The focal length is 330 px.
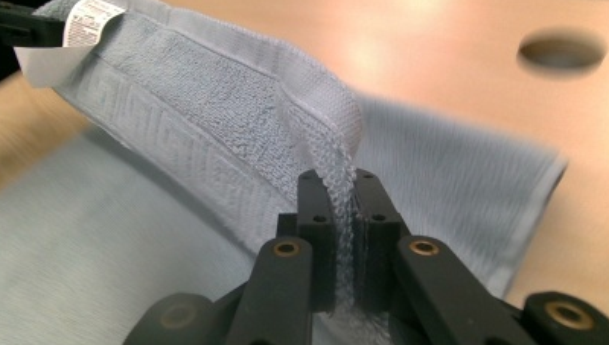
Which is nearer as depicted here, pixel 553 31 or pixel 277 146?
pixel 277 146

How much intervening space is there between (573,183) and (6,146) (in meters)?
0.469

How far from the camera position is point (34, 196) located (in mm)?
275

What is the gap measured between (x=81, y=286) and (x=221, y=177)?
13.0 centimetres

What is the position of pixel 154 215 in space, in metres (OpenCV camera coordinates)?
(-0.104, 0.030, 0.230)

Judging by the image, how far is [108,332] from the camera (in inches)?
7.27

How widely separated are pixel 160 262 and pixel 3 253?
5.40 inches

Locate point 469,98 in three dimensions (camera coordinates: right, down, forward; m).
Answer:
(0.112, -0.050, 0.222)

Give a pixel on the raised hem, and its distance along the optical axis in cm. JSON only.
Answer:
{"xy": [189, 93], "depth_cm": 18.2}

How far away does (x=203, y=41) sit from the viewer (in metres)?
0.191

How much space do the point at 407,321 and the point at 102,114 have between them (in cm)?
22.6

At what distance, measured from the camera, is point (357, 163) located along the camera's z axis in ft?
0.697

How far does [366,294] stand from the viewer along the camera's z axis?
80 millimetres

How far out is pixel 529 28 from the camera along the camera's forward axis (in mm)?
250

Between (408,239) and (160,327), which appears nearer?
(160,327)

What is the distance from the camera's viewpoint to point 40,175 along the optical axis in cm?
29.1

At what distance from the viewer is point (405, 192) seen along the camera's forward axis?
0.192 meters

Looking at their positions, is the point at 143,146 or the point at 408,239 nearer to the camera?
the point at 408,239
